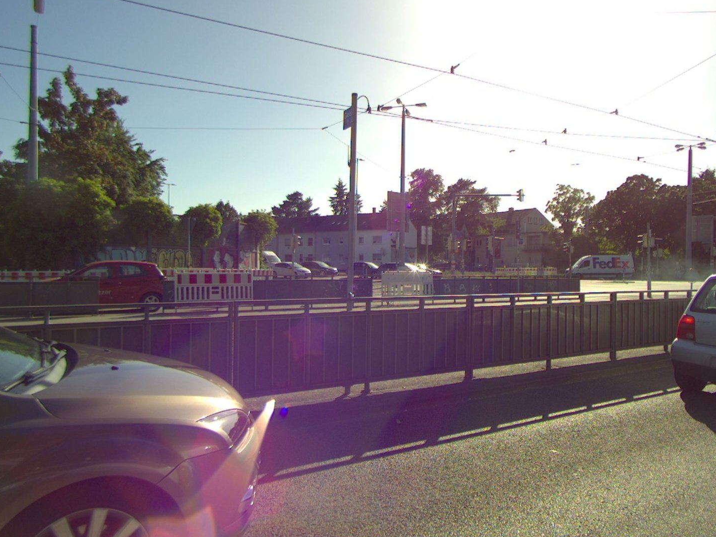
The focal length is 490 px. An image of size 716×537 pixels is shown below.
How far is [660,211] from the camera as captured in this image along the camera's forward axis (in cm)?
6099

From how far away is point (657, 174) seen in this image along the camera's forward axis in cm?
7669

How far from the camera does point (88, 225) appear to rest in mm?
20611

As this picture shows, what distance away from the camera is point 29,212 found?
1926cm

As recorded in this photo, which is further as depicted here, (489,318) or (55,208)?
(55,208)

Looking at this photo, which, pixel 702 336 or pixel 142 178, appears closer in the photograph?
pixel 702 336

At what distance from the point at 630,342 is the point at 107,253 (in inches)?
815

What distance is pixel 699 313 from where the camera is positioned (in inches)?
218

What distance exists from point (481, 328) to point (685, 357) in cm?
231

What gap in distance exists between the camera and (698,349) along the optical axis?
17.8 feet

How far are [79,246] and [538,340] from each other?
1986 centimetres

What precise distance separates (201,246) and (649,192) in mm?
74992

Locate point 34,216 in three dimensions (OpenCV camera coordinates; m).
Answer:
(-12.49, -1.93, 19.29)

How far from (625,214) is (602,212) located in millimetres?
3122

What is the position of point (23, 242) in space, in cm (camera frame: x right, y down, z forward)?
(-1324, -97, 1983)

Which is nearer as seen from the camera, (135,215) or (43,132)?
(135,215)

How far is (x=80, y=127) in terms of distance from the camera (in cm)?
2535

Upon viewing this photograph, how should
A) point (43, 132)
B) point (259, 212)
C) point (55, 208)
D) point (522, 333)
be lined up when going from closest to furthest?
point (522, 333)
point (55, 208)
point (43, 132)
point (259, 212)

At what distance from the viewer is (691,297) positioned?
5.69 metres

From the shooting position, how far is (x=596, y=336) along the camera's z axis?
7223mm

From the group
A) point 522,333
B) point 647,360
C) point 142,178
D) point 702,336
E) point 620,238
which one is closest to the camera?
point 702,336

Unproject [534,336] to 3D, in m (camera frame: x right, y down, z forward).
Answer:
(2.36, 0.86, 6.53)

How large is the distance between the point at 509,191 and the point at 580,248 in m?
29.2
